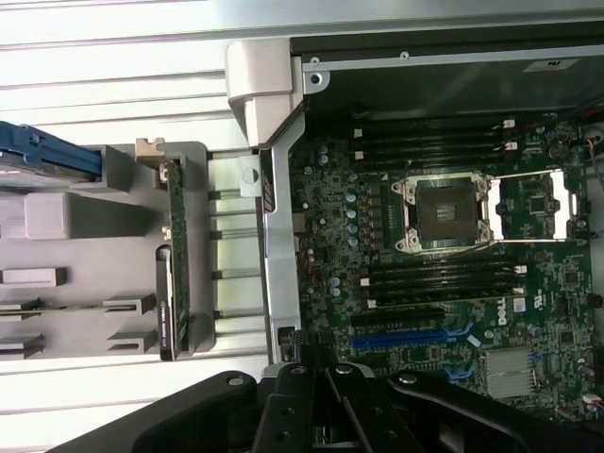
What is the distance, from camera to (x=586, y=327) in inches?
14.24

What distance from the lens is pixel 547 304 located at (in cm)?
36.0

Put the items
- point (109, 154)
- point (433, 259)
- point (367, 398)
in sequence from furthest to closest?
1. point (433, 259)
2. point (109, 154)
3. point (367, 398)

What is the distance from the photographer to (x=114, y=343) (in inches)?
13.71

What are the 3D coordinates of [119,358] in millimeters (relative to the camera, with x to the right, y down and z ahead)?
(-182, 127, 370)

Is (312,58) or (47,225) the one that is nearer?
(312,58)

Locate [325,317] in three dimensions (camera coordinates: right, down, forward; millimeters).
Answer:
(23, 82, 354)

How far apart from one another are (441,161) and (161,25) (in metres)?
0.306

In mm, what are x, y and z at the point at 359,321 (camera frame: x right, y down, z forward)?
(55, 85, 351)

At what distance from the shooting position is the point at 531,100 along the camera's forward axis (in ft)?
1.058

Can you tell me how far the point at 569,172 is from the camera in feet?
1.175

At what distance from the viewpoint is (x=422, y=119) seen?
35.1 centimetres

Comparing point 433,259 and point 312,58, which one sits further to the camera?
point 433,259

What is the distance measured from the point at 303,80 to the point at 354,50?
0.106 ft

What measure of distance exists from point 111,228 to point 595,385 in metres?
0.470

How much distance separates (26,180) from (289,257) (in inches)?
9.56

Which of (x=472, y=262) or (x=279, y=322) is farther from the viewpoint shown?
(x=472, y=262)

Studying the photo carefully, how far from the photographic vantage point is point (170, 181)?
0.945ft

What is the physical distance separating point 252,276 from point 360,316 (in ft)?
0.370

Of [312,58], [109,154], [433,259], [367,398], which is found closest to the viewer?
[367,398]

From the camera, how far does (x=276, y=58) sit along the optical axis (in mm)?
200

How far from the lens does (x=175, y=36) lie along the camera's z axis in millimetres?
366

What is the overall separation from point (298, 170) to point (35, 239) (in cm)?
21.3
